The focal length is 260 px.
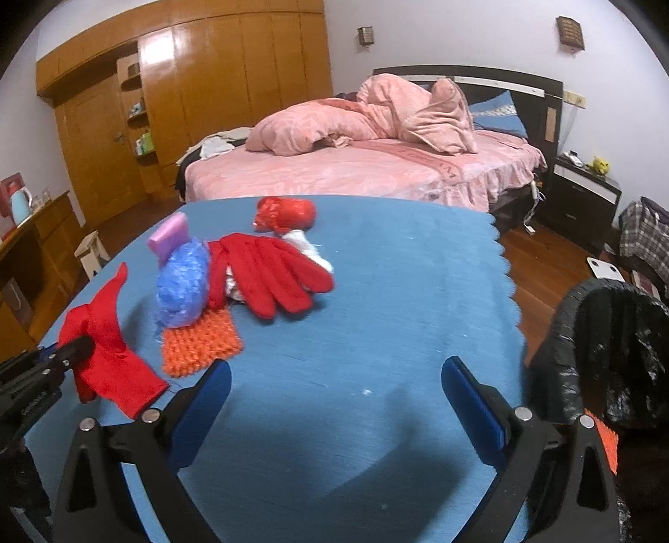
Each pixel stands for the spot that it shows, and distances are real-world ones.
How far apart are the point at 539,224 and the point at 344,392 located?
1.792m

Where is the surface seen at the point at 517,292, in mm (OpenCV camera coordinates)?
(742, 77, 875)

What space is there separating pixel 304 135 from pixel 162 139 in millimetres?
2320

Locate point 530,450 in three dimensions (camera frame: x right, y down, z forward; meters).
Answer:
(0.051, 0.046, 0.042)

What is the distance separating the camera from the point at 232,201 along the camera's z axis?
0.457 meters

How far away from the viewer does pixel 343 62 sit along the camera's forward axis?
2520 millimetres

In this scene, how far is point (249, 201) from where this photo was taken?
0.443m

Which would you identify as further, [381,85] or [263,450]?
[381,85]

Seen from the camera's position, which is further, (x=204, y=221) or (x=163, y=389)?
(x=204, y=221)

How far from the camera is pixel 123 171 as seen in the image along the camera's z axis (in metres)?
2.271

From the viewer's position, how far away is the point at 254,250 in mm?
203

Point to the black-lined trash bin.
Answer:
(614, 356)

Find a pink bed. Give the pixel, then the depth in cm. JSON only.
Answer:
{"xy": [358, 164], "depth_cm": 74.5}

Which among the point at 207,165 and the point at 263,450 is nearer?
the point at 263,450

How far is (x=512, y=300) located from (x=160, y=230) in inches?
12.94

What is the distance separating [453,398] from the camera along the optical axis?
3.54 inches

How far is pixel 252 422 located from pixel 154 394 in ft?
0.276

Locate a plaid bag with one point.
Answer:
(652,241)

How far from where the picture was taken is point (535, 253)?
3.497 feet

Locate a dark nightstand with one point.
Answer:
[584,198]

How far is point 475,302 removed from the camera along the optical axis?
20.5 cm

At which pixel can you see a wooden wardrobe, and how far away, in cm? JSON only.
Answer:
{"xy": [187, 100], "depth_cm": 203.1}
